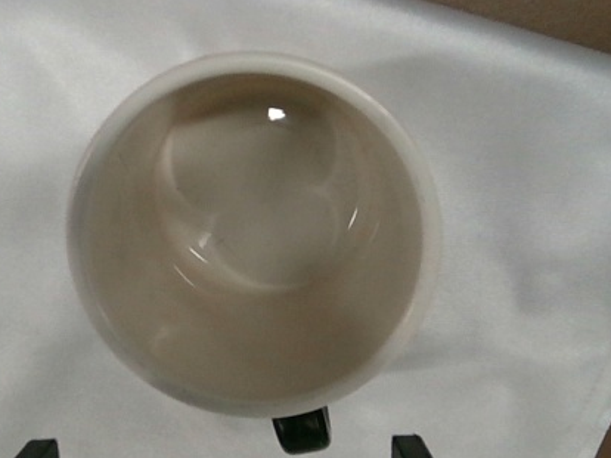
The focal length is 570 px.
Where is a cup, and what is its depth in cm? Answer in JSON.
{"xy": [256, 220], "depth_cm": 23.1}
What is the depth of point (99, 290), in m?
0.180
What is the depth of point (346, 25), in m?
0.211
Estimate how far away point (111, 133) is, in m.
0.212
